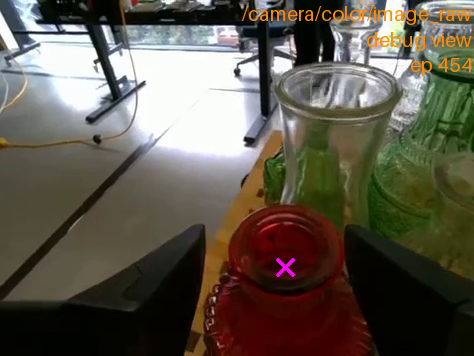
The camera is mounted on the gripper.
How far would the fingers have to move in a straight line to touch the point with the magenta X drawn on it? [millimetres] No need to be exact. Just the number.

21

